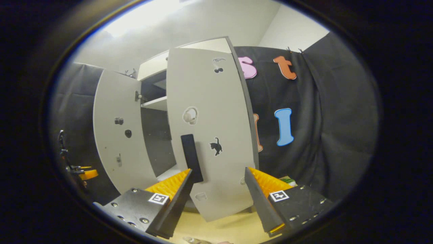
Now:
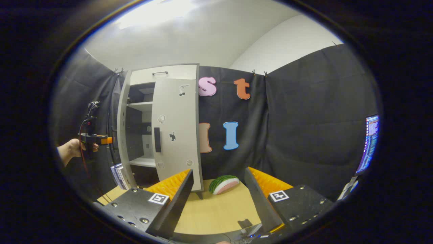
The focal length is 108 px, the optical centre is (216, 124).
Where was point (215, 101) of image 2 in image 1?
[259, 85]
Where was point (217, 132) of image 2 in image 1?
[268, 124]
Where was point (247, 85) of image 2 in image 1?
[288, 63]
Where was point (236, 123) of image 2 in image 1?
[289, 110]
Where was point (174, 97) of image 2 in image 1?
[208, 76]
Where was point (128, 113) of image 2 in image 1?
[145, 116]
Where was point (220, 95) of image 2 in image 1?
[263, 76]
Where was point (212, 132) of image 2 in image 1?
[261, 125]
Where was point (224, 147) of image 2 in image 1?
[278, 142]
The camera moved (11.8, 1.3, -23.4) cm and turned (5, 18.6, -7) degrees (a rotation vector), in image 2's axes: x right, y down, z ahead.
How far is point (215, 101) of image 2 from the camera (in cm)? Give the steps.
Same point in image 1: (259, 85)
Lens distortion: too large to triangulate
Depth by eye ≈ 104.5 cm
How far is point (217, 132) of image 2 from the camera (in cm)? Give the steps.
Same point in image 1: (268, 124)
Lens distortion: too large to triangulate
Depth by eye ≈ 103.3 cm
